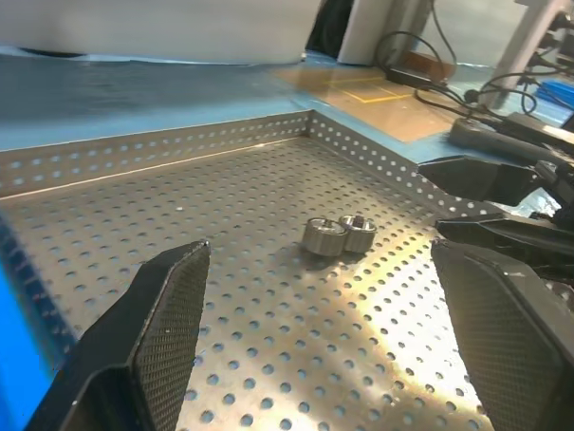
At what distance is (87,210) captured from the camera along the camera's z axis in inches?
11.92

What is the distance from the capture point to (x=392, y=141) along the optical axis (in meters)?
0.605

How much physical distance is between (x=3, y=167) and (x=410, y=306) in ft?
1.101

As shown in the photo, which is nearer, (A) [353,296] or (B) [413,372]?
(B) [413,372]

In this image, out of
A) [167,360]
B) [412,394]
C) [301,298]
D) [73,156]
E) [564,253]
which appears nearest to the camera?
[167,360]

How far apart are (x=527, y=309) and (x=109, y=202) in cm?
31.9

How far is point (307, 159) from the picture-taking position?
19.03 inches

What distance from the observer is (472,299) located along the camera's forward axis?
83 millimetres

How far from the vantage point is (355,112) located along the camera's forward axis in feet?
2.303

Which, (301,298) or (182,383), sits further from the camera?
(301,298)

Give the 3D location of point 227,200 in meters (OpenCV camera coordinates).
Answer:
(-0.057, -0.014, 0.360)

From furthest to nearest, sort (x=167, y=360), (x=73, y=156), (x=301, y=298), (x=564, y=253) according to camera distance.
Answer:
(x=73, y=156), (x=301, y=298), (x=564, y=253), (x=167, y=360)

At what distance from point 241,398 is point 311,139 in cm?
40.8

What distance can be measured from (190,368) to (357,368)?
0.174 m

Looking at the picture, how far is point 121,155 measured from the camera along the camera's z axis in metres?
0.352

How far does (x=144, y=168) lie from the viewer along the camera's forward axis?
37.5 cm

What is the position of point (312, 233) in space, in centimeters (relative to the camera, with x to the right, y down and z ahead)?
(2.1, 1.4, 30.7)

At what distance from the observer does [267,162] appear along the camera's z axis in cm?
44.9

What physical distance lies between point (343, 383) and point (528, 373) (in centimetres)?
17.4

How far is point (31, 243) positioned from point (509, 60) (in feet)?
3.470

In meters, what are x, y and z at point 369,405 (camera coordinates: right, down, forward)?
(0.048, 0.109, 0.212)

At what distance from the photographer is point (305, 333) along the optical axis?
0.810 feet

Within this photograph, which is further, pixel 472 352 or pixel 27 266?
pixel 27 266
